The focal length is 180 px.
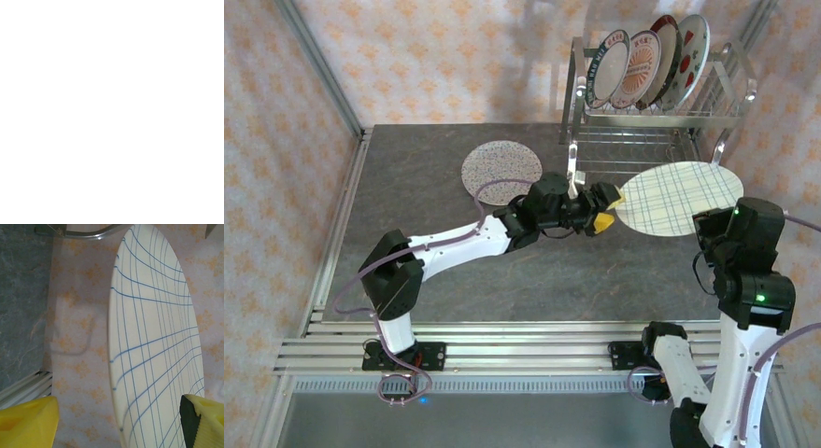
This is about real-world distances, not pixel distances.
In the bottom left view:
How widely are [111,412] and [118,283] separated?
54.3 cm

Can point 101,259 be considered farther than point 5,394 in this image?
Yes

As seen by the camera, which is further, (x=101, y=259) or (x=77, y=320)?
(x=77, y=320)

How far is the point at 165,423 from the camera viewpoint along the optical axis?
0.522 ft

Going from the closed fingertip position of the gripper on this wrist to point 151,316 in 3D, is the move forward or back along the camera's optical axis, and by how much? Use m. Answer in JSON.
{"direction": "forward", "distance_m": 0.063}

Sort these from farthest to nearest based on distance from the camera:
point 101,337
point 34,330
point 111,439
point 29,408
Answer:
point 111,439
point 101,337
point 34,330
point 29,408

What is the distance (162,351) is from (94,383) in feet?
1.439

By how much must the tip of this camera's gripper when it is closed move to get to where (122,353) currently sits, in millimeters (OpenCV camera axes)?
(2, -24, 18)

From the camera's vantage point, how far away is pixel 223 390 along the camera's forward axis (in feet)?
1.598

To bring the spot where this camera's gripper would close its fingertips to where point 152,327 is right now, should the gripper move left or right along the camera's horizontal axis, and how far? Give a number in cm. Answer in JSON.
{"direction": "right", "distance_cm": 3.1}

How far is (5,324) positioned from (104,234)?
260mm

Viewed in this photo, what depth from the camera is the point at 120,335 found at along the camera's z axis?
0.366ft

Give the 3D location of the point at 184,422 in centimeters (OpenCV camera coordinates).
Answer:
(3.5, 4.1, 8.6)

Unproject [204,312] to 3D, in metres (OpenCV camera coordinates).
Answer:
(0.241, -0.061, 0.464)

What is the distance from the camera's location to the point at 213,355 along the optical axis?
477mm

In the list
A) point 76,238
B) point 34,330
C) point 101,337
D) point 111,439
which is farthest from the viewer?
point 111,439

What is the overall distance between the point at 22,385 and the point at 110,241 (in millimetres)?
442

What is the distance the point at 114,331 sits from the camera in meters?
0.106

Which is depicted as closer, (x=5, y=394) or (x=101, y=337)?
(x=5, y=394)

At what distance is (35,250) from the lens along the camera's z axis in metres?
0.399

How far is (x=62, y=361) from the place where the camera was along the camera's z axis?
0.585 metres

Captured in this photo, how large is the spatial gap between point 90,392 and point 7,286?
38.2 cm

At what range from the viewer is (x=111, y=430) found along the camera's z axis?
593 millimetres

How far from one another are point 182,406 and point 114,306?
64 millimetres

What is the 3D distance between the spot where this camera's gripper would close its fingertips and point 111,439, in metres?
0.591

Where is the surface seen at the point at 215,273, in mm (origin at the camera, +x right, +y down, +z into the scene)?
(258, -156, 443)

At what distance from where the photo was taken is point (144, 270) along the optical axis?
15.2 cm
